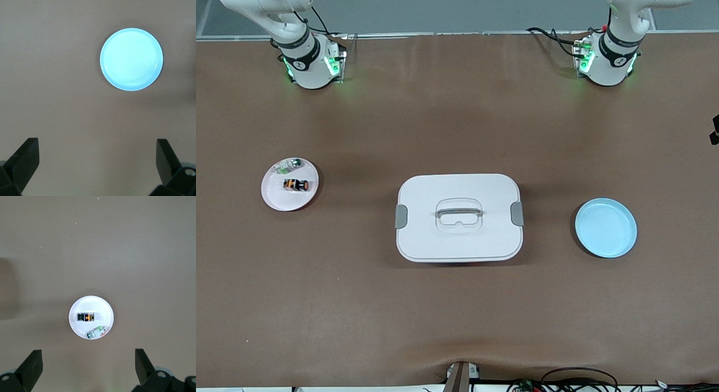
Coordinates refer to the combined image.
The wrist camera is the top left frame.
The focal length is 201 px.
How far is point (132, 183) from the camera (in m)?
0.659
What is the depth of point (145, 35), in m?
0.588
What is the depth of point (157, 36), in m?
0.601
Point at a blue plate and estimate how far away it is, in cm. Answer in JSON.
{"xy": [131, 59], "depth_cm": 60.5}
